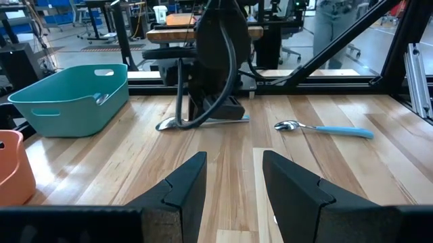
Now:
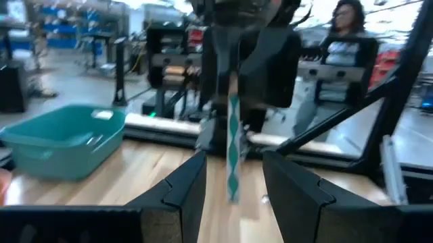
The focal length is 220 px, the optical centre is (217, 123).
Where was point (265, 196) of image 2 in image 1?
[277, 125]
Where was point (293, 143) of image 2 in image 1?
[305, 69]
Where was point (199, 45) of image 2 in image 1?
moved
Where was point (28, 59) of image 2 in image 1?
[32, 41]
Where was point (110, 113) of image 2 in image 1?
[112, 70]
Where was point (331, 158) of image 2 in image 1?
[348, 82]
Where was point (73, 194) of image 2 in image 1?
[89, 149]
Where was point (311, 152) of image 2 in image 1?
[325, 78]
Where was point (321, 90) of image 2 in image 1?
moved
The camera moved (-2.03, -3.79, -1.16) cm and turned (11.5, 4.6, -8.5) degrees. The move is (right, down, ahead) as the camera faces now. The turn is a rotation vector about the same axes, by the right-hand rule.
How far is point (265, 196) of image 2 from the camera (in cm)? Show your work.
Match in image 1: (277, 125)
Lens distortion: small
Corrected for the turn = (277, 125) rotated by (-11.5, -4.6, 8.5) degrees = (255, 177)
Parallax in y = 177 − 196 = -19 px
Pixels from centre = 177 − 123 = 54 px
Depth = (focal length × move down − pixels from centre × move ahead) / parallax = (220 × (-3.79) − 54 × (-1.16)) / (-19) = (-833.8 − (-62.64)) / (-19) = -771.16 / (-19) = 40.6 cm
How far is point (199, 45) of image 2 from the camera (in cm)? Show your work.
Match in image 1: it moved, so can't triangulate
Estimated depth ≈ 17.5 cm
